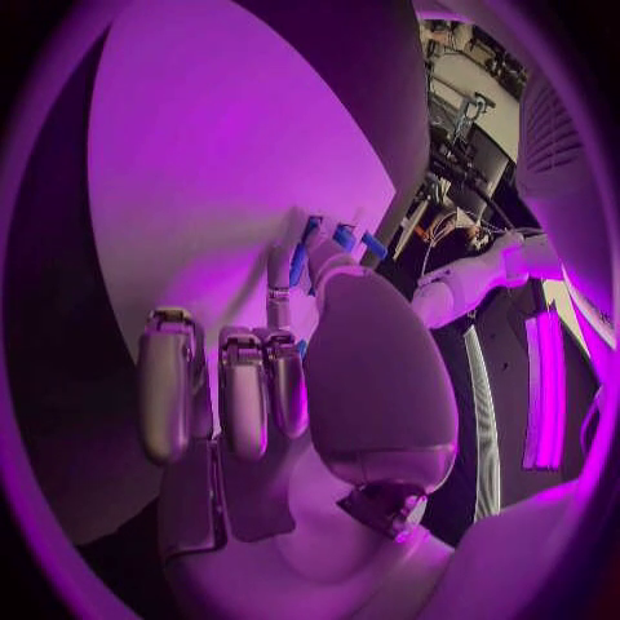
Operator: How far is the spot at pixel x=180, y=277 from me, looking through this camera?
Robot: 2.9 inches
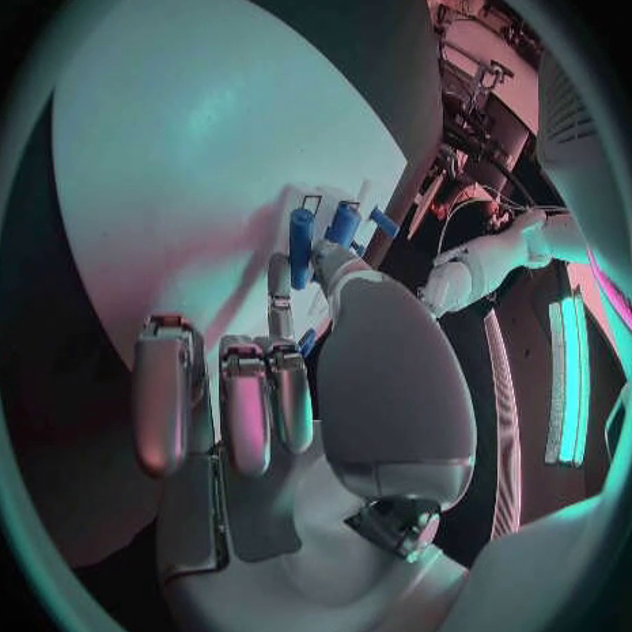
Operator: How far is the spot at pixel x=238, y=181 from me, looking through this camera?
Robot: 3.0 inches
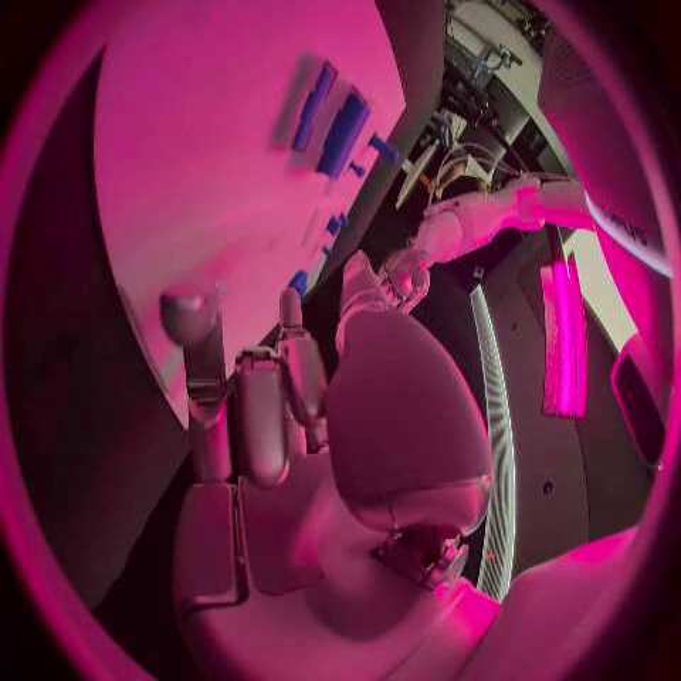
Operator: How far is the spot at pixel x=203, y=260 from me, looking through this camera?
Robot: 4.3 inches
